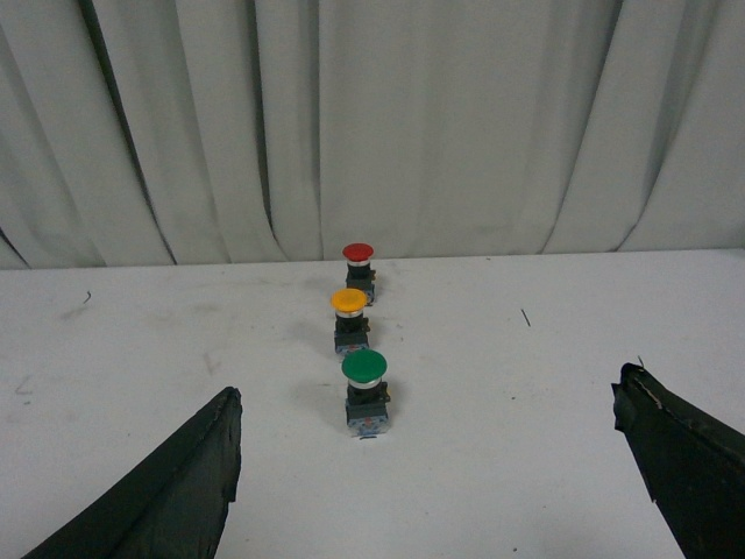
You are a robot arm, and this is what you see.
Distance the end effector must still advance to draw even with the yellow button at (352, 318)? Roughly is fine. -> 33 centimetres along the approach axis.
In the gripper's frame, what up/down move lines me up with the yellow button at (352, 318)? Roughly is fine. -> You'd move 20 centimetres down.
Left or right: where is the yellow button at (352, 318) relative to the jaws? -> Left, that's it.
